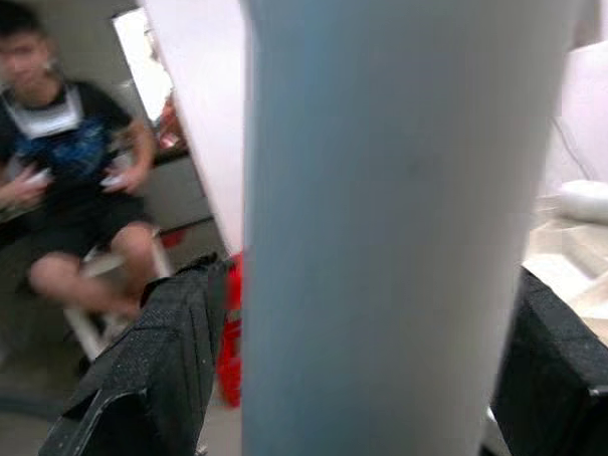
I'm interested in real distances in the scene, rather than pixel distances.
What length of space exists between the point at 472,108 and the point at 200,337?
6.5 centimetres

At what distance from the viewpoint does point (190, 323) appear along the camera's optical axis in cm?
7.6

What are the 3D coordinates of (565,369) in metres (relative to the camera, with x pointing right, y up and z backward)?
(0.039, -0.021, -0.060)

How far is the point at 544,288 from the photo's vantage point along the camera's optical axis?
0.076 meters

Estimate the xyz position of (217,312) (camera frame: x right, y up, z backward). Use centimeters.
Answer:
(-2.0, -1.9, -9.3)

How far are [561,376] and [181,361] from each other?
61 mm

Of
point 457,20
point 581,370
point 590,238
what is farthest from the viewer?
point 590,238

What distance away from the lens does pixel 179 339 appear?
0.070 metres

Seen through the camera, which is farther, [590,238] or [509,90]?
[590,238]

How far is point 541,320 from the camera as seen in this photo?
6.8cm

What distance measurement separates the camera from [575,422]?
0.193 ft

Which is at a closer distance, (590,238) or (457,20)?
(457,20)

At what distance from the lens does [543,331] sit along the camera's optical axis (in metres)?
0.066

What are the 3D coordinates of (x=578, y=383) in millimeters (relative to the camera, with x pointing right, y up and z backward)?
(39, -22, -58)

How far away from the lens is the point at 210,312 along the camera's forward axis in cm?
8.9

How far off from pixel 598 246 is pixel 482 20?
0.494 meters

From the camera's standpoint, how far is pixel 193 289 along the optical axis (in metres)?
0.083

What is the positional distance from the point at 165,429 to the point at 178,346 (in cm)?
1.3

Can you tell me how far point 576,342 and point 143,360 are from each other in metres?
0.069

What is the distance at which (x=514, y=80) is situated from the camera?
0.040m

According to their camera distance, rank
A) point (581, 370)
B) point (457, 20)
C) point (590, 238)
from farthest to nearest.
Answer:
1. point (590, 238)
2. point (581, 370)
3. point (457, 20)

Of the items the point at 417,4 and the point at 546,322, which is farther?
the point at 546,322

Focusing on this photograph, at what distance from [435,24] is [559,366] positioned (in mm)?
54
